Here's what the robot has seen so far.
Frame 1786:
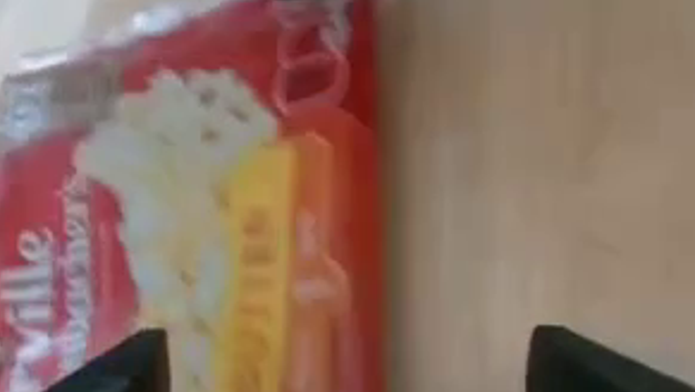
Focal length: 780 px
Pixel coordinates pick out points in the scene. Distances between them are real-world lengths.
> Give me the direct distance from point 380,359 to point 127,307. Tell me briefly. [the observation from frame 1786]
About 0.051 m, straight-line.
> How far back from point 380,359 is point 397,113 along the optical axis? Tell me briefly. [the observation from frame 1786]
Just about 0.021 m.
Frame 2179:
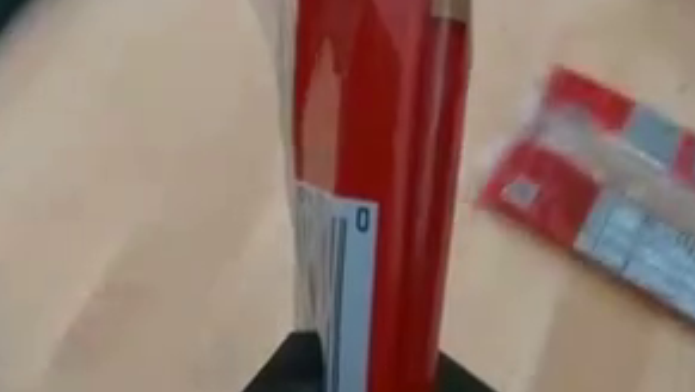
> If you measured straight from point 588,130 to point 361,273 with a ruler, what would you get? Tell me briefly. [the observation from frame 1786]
Straight line: 0.040 m.
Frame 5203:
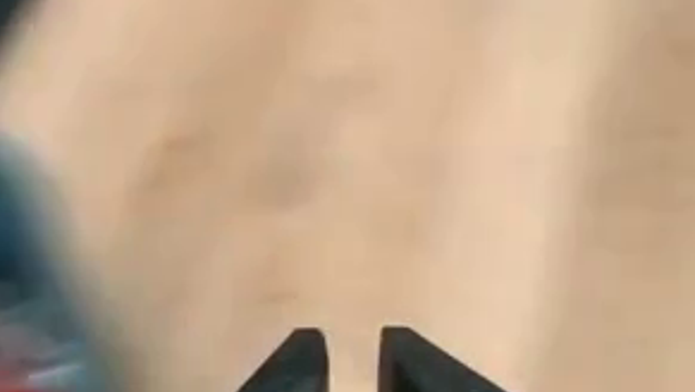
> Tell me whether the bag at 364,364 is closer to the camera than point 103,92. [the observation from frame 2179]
yes
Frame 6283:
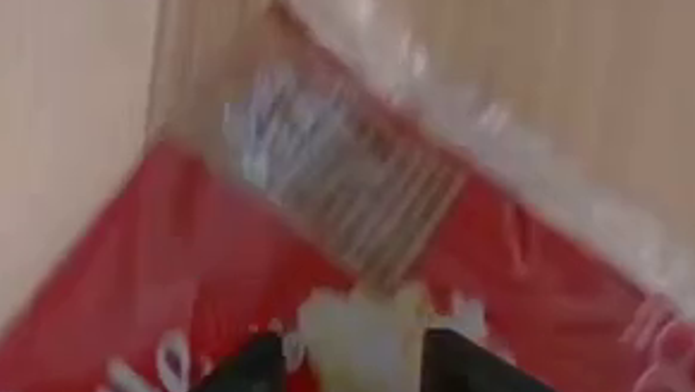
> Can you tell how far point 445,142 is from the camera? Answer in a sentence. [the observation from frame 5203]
Point 445,142 sits about 0.355 m away.
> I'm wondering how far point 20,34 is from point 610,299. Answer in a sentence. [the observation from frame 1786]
My estimate is 0.184 m.
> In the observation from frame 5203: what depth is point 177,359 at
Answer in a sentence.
I'd estimate 0.311 m.
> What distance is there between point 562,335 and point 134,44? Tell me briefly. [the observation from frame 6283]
roughly 0.093 m
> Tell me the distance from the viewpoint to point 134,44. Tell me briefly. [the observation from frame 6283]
0.144 m, roughly.
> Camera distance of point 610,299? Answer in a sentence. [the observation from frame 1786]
It's 0.107 m away.
